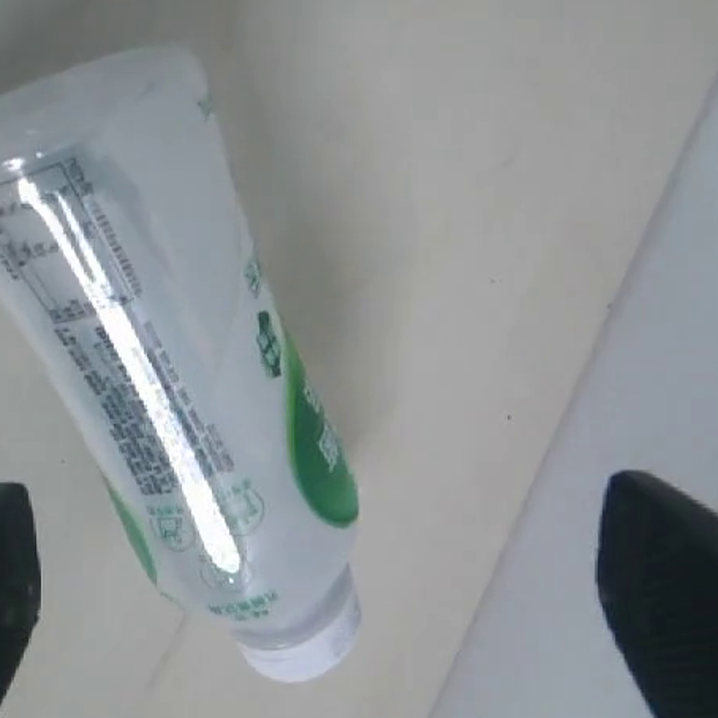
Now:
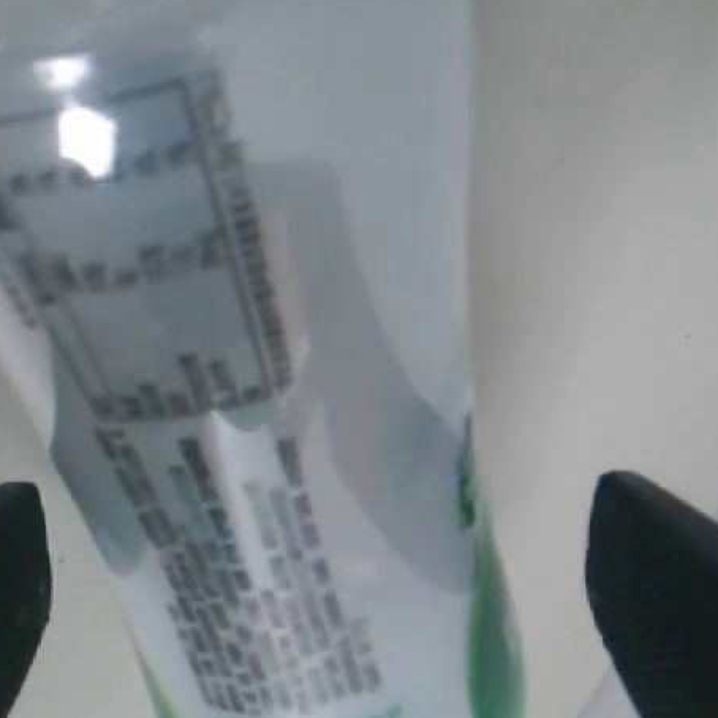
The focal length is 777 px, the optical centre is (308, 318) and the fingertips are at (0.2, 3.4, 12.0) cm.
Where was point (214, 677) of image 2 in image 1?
[143, 473]
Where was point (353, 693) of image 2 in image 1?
[219, 472]
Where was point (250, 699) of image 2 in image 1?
[164, 483]
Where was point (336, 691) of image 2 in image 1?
[209, 471]
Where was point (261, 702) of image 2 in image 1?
[170, 483]
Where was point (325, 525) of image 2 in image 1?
[179, 368]
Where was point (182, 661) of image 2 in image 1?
[125, 467]
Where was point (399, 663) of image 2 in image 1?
[243, 452]
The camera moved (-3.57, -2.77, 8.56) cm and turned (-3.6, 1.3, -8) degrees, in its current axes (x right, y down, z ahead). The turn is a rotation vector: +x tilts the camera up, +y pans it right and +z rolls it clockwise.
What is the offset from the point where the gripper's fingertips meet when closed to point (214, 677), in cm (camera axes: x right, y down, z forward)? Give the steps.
Match in image 1: (143, 473)
Lens distortion: small
Without the rotation = (143, 473) rotated by (3.6, -1.3, 8) degrees = (110, 398)
Shift in y = 398 - 677 = -279 px
Pixels from centre = 398 - 318 = 80 px
Depth = (focal length * move down - pixels from centre * move ahead) / shift = (777 * (-2.77) - 80 * 8.56) / (-279) = (-2152.29 - 684.8) / (-279) = -2837.09 / (-279) = 10.2 cm
Right of the camera = (x - centre x) * depth / focal length = (214 - 308) * 10.2 / 777 = -1.2 cm
Down from the camera = (y - centre y) * depth / focal length = (677 - 318) * 10.2 / 777 = 4.7 cm
From the fingertips = (right, down, depth) - fingertips = (-1.2, 4.7, 10.2) - (0.2, 3.4, 12.0) = (-1.4, 1.3, -1.8) cm
Would closing now pinch that exact spot? yes
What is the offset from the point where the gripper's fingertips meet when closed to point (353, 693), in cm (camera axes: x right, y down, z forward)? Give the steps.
Match in image 1: (219, 472)
Lens distortion: small
Without the rotation = (219, 472) rotated by (3.6, -1.3, 8) degrees = (185, 407)
Shift in y = 407 - 693 = -286 px
Pixels from centre = 407 - 318 = 89 px
Depth = (focal length * move down - pixels from centre * move ahead) / shift = (777 * (-2.77) - 89 * 8.56) / (-286) = (-2152.29 - 761.84) / (-286) = -2914.13 / (-286) = 10.2 cm
Right of the camera = (x - centre x) * depth / focal length = (353 - 308) * 10.2 / 777 = 0.6 cm
Down from the camera = (y - centre y) * depth / focal length = (693 - 318) * 10.2 / 777 = 4.9 cm
From the fingertips = (right, down, depth) - fingertips = (0.6, 4.9, 10.2) - (0.2, 3.4, 12.0) = (0.4, 1.5, -1.8) cm
Would closing now pinch that exact spot? yes
